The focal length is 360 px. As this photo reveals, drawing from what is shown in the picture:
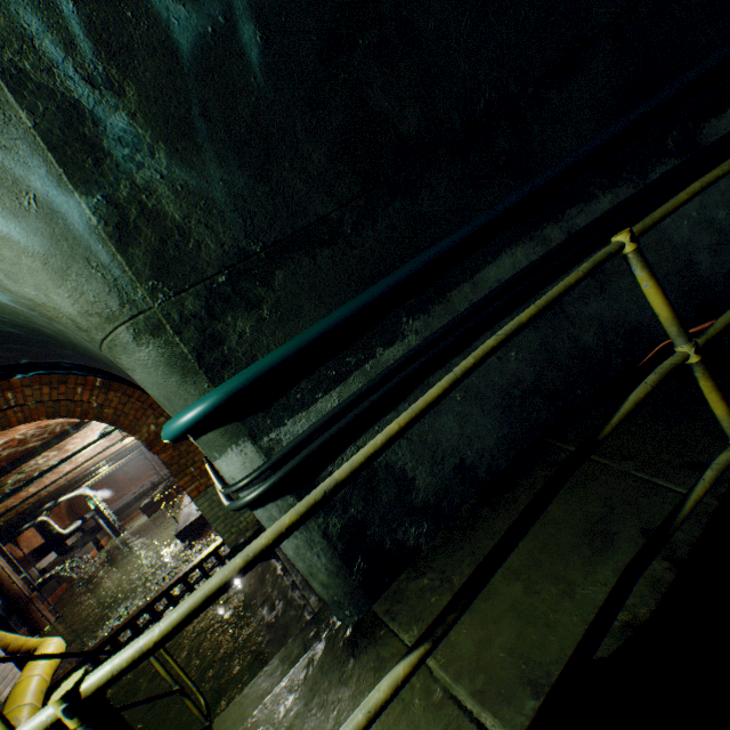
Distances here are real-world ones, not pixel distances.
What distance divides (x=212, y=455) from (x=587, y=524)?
2112 mm

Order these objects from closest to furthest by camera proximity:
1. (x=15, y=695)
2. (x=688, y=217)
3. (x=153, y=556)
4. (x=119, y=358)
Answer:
(x=119, y=358) < (x=688, y=217) < (x=15, y=695) < (x=153, y=556)

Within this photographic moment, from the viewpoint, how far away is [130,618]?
19.1 feet

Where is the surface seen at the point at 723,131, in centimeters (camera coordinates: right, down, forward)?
(256, -166, 260)

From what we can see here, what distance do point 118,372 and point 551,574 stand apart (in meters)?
4.40

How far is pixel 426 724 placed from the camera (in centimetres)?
152

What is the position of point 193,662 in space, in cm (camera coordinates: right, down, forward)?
(-236, 409, 503)

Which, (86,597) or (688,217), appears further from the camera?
(86,597)

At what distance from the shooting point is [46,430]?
9125 millimetres

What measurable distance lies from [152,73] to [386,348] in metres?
1.93

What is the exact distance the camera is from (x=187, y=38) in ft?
5.86

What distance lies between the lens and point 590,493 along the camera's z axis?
2072 mm

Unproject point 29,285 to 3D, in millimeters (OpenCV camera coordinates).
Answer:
(-1684, -397, 1830)

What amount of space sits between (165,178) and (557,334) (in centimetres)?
287

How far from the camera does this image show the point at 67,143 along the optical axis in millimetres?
1671

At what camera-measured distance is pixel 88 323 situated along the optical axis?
6.39 feet

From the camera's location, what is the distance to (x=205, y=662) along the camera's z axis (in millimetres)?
4840

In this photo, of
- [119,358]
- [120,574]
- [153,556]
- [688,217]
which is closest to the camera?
[119,358]

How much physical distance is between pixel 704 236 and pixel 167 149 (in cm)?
374

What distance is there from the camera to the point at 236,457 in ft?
7.10

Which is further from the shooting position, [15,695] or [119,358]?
[15,695]

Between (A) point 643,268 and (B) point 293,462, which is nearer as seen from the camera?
(A) point 643,268

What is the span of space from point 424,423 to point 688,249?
246cm
